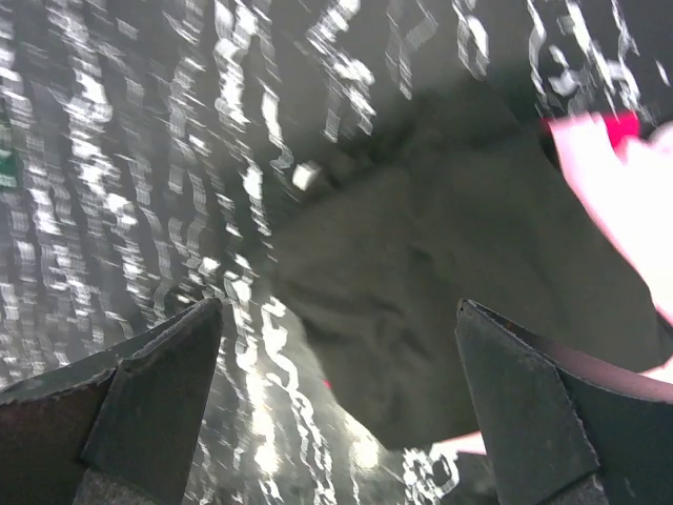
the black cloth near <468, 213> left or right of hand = Right.
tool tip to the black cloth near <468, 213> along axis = 11.1 cm.
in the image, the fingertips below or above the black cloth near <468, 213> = Below.
